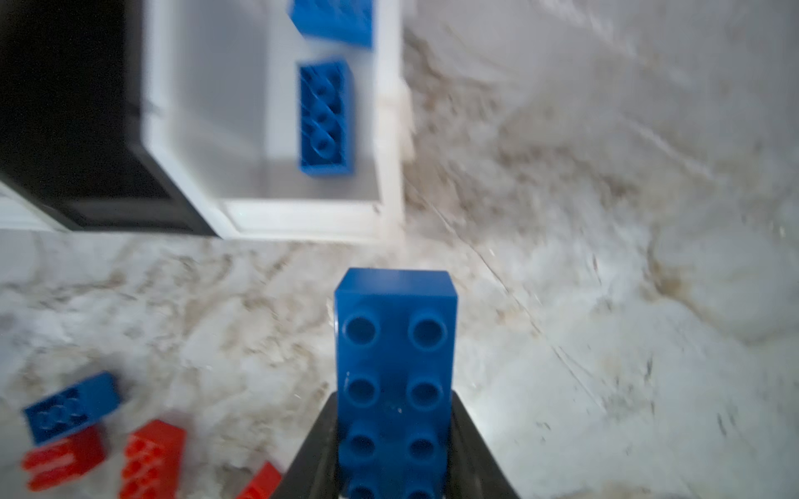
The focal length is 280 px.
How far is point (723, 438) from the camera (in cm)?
16.6
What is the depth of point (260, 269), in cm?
21.2
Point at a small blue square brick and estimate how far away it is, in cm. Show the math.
Location: (326, 78)
Edge pixels: (300, 118), (352, 117)
Size in pixels = √((352 − 300)² + (118 − 117)²) = 52 px
Actual size ≈ 3.3 cm
Distance = focal length × actual size / size in pixels = 280 × 3.3 / 52 = 17.8 cm
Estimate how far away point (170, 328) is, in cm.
22.6
